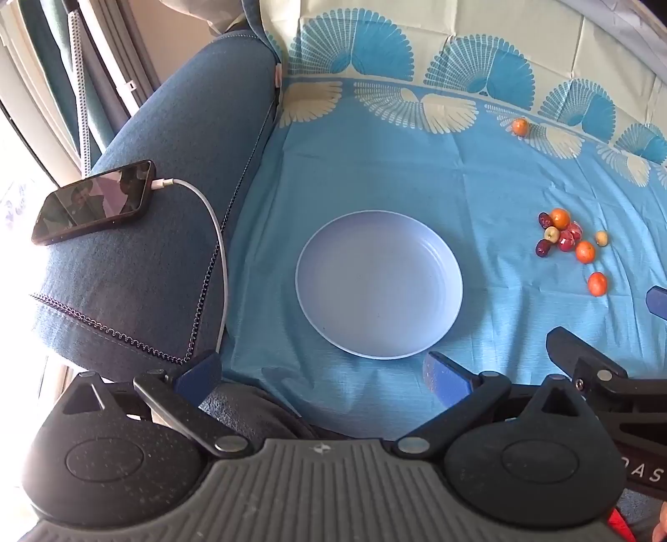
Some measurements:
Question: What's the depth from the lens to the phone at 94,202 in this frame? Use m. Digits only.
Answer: 0.247

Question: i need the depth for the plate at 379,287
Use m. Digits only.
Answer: 0.372

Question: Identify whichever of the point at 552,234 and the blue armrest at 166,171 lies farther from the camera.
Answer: point at 552,234

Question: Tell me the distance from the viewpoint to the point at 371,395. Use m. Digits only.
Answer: 0.313

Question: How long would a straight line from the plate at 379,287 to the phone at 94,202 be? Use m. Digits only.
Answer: 0.339

